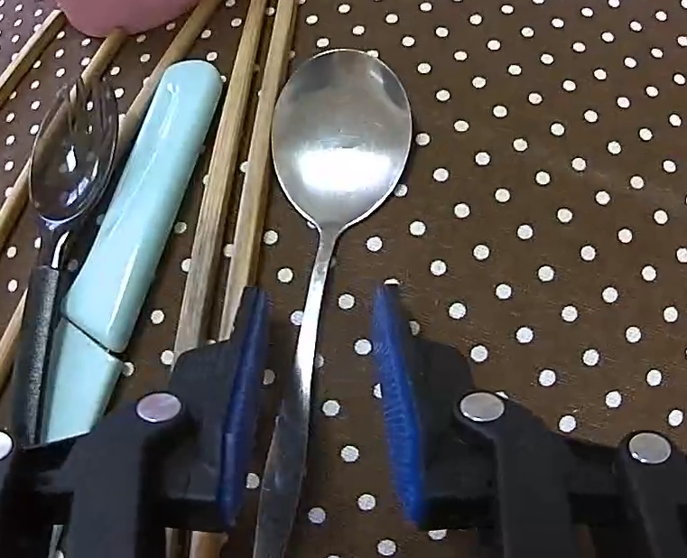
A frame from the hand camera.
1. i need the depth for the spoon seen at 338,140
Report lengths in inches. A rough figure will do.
6
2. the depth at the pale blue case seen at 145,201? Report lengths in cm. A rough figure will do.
14
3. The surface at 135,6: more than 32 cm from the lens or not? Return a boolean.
False
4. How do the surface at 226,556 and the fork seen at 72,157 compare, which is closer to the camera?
surface at 226,556
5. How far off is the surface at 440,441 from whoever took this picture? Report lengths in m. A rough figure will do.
0.08
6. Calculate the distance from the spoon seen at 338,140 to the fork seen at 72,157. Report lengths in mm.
79
